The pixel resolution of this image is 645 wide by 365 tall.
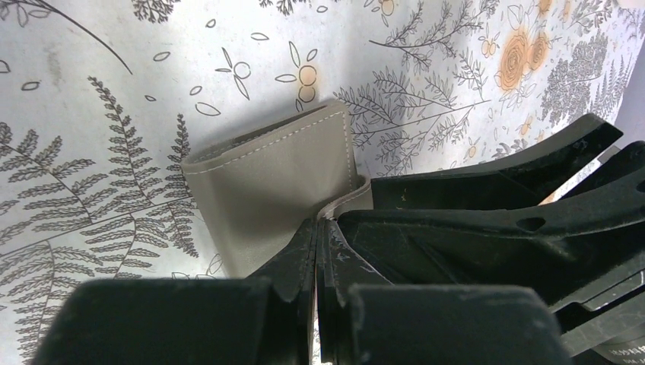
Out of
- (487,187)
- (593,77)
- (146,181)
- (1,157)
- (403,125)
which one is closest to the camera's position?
(1,157)

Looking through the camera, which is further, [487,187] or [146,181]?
[487,187]

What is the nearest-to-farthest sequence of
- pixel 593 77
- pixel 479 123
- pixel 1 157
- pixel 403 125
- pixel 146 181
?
1. pixel 1 157
2. pixel 146 181
3. pixel 403 125
4. pixel 479 123
5. pixel 593 77

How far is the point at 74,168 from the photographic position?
0.348 ft

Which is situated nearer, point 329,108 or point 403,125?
point 329,108

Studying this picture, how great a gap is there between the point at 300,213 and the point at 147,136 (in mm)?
68

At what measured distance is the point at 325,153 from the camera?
143 mm

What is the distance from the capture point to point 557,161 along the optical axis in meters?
0.150

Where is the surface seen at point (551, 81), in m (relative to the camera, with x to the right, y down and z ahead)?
(0.218, -0.100, 0.311)

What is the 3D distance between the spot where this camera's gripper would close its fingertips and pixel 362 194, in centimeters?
2.9

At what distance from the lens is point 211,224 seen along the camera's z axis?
0.127 metres

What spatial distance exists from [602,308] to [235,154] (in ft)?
0.461

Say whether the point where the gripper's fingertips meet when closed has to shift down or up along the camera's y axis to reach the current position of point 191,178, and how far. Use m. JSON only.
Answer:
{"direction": "up", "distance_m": 0.021}

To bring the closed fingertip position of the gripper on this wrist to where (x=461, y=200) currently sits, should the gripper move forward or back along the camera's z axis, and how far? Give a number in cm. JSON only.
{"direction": "forward", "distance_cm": 2.0}

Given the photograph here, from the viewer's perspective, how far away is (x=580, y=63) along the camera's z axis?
342mm

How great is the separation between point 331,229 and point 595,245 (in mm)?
88

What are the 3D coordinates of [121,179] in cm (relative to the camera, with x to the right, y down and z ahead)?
(-7.2, -0.2, 11.5)

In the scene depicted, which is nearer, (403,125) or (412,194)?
(412,194)

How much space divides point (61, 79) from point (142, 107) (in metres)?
0.023

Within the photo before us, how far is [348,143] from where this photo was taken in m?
0.150

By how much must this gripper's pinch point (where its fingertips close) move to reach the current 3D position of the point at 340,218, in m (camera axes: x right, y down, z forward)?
(0.010, -0.004, 0.003)

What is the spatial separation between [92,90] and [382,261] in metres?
0.126

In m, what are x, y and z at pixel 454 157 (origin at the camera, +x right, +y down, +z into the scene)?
(0.098, -0.021, 0.246)

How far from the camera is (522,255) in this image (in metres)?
0.117

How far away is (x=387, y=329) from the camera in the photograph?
30mm

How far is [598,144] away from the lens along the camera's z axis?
0.468ft

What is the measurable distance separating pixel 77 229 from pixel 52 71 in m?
0.052
